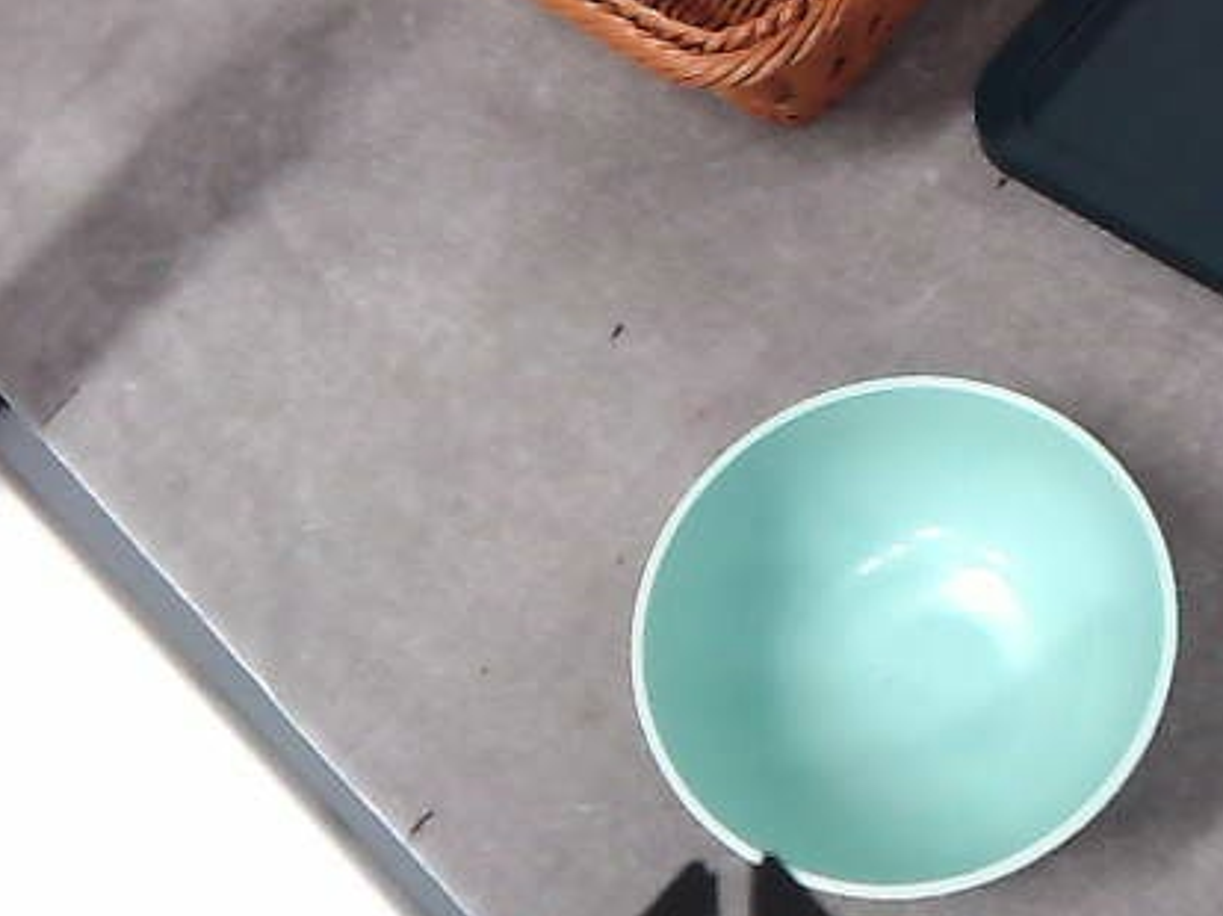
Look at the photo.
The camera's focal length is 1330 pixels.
(1) How broad is the teal bowl?
[A] 66 mm
[B] 249 mm
[C] 34 mm
[D] 128 mm
Solution: [D]
